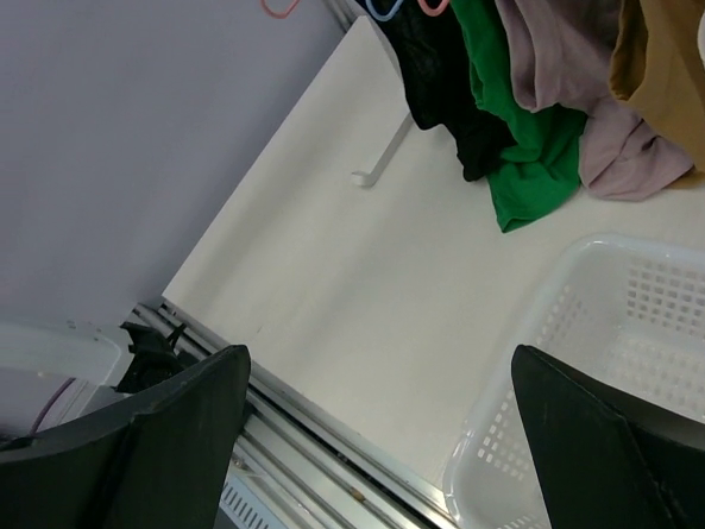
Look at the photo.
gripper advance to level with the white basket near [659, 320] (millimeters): 161
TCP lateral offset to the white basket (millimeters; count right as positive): +245
